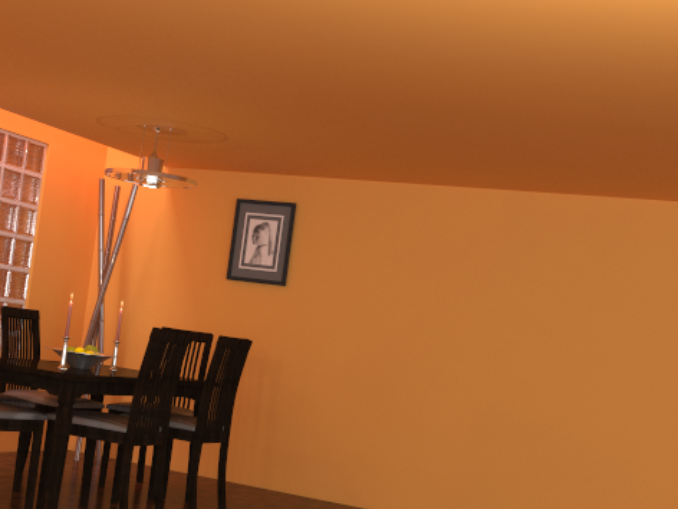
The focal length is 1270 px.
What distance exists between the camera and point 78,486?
5.88 metres

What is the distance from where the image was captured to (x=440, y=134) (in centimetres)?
519

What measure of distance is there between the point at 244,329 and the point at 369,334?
28.8 inches

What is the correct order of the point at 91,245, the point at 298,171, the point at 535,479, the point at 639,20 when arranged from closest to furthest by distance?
the point at 639,20, the point at 535,479, the point at 298,171, the point at 91,245

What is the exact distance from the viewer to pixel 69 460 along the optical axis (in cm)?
684

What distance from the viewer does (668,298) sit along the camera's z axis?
6238 mm

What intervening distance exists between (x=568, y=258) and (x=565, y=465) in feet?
3.31

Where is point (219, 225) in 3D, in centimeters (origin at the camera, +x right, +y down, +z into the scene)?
(-68, -17, 717)

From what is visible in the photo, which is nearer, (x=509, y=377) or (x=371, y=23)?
(x=371, y=23)

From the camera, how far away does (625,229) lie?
20.8 feet

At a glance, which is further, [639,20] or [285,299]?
[285,299]

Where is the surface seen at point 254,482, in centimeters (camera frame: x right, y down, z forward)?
(-46, 124, 691)

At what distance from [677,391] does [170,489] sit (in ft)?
8.10

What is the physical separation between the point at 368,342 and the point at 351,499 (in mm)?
827

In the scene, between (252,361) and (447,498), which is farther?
(252,361)

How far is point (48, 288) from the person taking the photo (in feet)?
23.1

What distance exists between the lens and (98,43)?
4204 mm

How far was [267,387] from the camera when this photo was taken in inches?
273

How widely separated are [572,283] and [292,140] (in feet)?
5.33

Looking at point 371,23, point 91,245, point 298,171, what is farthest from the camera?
point 91,245

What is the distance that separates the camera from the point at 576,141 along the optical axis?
500cm

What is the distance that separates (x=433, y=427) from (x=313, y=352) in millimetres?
764

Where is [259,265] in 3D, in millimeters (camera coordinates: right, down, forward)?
(-440, 59, 7025)
